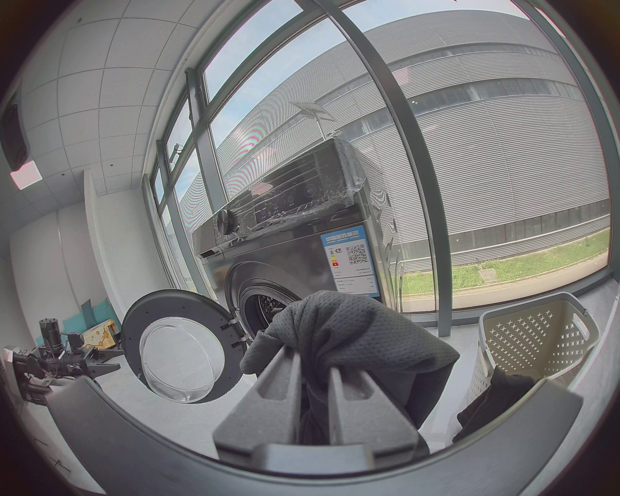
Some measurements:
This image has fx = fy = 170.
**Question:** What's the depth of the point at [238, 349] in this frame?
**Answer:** 497 mm

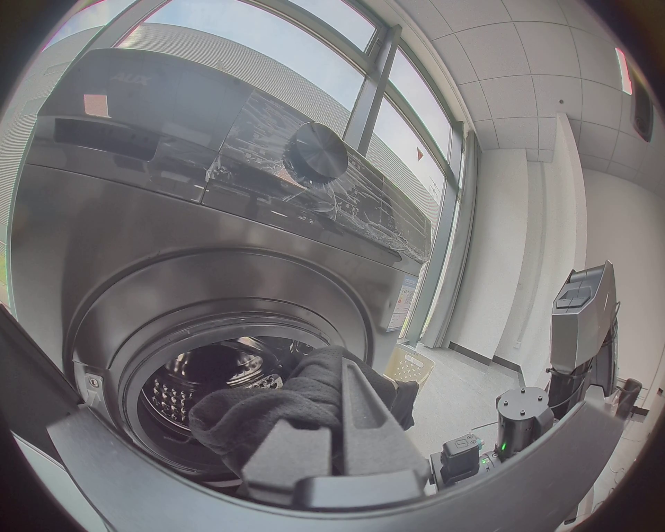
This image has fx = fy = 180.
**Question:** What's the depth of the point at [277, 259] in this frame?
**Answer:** 170 mm

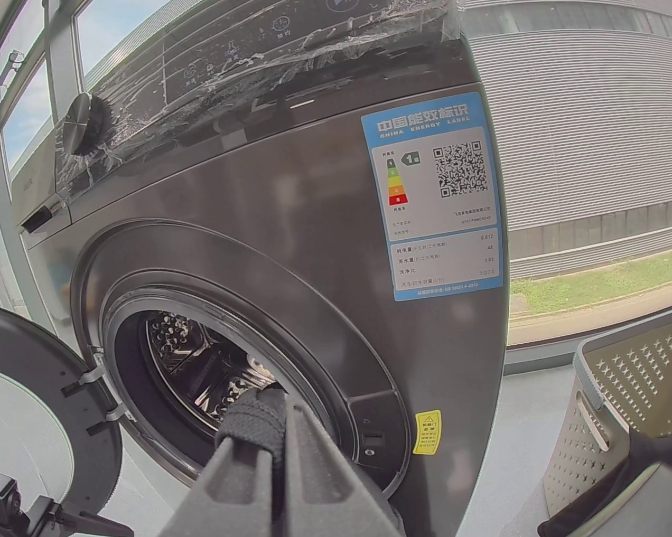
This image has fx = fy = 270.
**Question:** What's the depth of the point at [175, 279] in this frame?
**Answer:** 212 mm

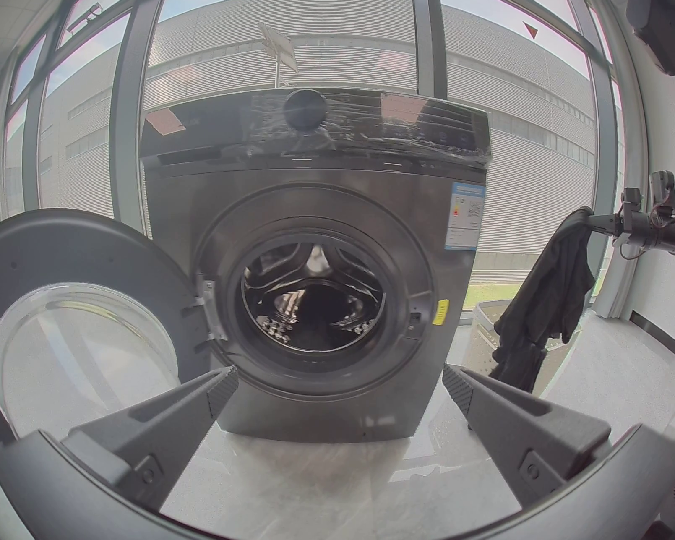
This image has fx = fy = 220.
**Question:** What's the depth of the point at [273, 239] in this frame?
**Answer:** 328 mm

